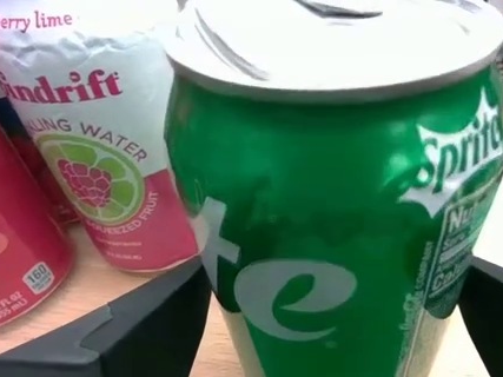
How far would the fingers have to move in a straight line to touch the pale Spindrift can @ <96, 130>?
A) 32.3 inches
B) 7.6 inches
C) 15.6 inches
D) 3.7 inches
D

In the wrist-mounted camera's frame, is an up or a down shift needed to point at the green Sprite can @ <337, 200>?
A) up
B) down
A

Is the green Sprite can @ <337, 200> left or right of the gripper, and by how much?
Left 0.2 inches

